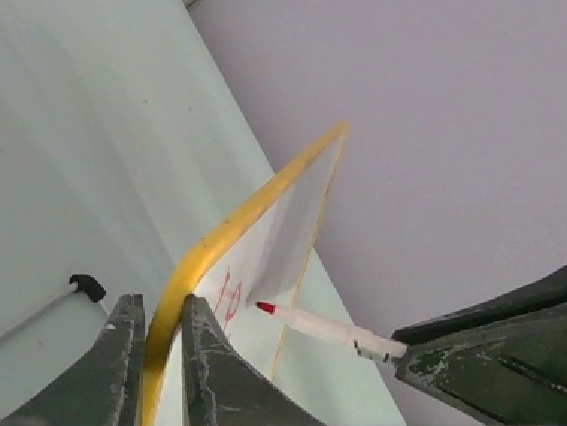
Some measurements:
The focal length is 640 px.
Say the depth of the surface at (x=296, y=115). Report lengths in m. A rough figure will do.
0.85 meters, roughly.
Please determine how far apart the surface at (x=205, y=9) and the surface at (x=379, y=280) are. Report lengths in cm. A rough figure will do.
roughly 43 centimeters
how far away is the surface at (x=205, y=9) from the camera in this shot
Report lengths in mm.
Its depth is about 878 millimeters.
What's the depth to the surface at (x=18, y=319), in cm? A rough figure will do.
33 centimeters, roughly.
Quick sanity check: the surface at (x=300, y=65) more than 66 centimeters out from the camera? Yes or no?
Yes.
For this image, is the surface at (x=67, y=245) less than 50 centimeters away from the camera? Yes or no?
Yes.
